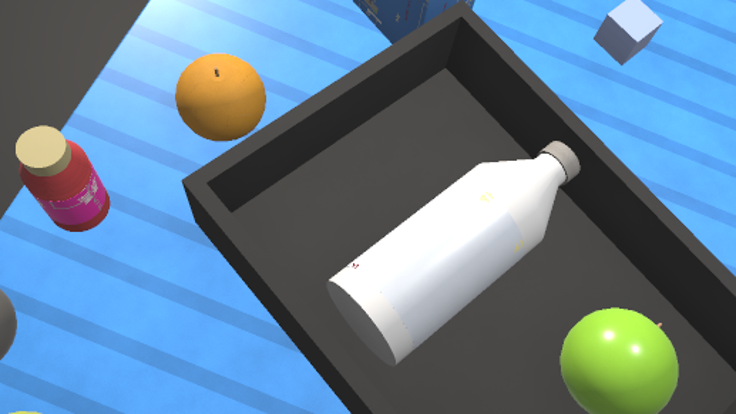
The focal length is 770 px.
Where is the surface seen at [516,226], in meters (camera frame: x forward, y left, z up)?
(0.497, -0.097, -0.013)

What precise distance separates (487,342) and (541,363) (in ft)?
0.14

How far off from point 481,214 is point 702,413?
24.5 cm

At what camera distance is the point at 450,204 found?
500 millimetres

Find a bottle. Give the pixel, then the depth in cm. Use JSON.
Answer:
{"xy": [61, 179], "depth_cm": 51.9}

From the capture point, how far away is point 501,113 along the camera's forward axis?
63.5 cm

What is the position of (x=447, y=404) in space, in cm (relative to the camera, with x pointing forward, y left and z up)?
(55.2, -5.8, -14.3)

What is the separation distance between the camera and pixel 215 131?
585 millimetres

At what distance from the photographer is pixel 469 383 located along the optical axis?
22.01 inches

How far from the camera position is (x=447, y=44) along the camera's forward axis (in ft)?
2.06

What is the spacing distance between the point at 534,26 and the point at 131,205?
15.04 inches

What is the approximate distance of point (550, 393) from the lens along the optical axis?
56.1 cm

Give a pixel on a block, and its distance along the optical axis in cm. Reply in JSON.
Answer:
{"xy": [627, 29], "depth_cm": 65.8}

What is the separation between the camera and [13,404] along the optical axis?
53.4cm

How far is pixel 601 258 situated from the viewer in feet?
1.99
